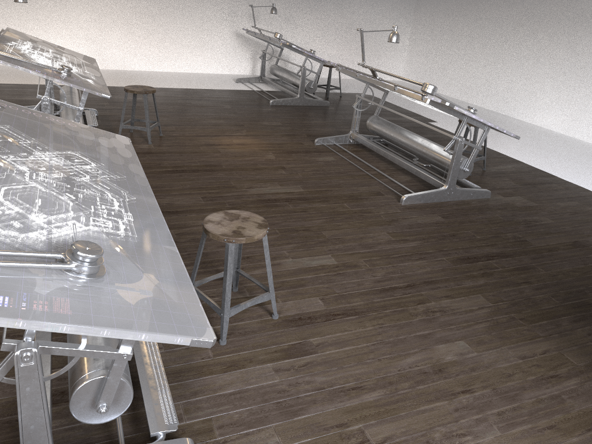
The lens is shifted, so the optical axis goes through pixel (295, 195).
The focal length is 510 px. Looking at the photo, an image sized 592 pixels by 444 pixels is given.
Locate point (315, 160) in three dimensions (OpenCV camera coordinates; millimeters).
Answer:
(204, -356, 5242)

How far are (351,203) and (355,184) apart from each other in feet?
1.61

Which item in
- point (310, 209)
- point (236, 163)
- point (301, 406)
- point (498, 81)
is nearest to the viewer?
point (301, 406)

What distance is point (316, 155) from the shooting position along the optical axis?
5394 mm

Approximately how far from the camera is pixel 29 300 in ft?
4.22

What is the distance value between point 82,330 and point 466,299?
2.32 m

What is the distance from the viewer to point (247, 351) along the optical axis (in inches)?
93.7

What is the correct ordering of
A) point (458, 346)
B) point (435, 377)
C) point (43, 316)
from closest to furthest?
point (43, 316)
point (435, 377)
point (458, 346)

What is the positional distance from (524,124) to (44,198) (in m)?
7.91

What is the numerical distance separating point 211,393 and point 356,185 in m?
2.86

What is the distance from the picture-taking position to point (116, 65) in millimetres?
8964

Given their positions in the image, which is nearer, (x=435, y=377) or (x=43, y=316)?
(x=43, y=316)

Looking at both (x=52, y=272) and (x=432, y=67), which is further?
(x=432, y=67)

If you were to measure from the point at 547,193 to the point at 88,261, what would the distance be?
4.67 metres

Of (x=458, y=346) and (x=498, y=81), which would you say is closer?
(x=458, y=346)

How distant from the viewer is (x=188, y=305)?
158 centimetres

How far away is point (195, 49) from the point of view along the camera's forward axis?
9.39 meters

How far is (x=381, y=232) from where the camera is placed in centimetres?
377

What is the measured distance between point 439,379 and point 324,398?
0.57 meters

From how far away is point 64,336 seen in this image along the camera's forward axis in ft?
7.68

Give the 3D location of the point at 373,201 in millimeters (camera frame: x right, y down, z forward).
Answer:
(659, 53, 4337)

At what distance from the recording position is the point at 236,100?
7.56m

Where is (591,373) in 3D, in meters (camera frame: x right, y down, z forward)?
(1.44, 0.87, 2.49)
